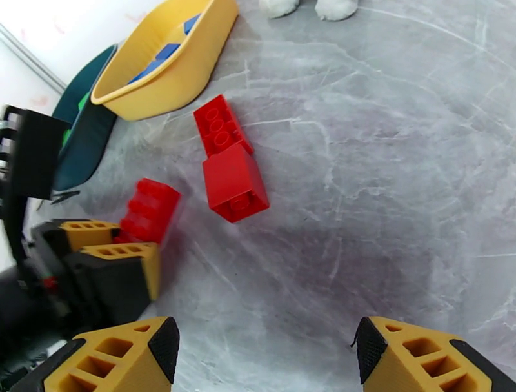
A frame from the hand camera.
Determine the axial distance between the fingertips and the red lego at (x=151, y=207). I need it in m. No need to be exact. -> The red lego at (x=151, y=207): 0.10 meters.
Determine the axial distance between the fingertips and the red smooth-sided plastic brick at (x=221, y=132). I need it in m. No need to be exact. -> The red smooth-sided plastic brick at (x=221, y=132): 0.15 meters.
Determine the axial distance between the fingertips and the yellow tray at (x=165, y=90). I need it in m. No need to be exact. -> The yellow tray: 0.20 meters.
lateral/vertical alignment correction for the red smooth-sided plastic brick at (x=221, y=132)
I need it in m. No need to be exact. -> Go 0.04 meters left and 0.03 meters up.
For the red lego at (x=151, y=207), what's the left/right correction for the gripper in m? No need to be exact. -> Maybe 0.08 meters left.
Quick one: is the yellow tray leftward of the tool tip? -> yes
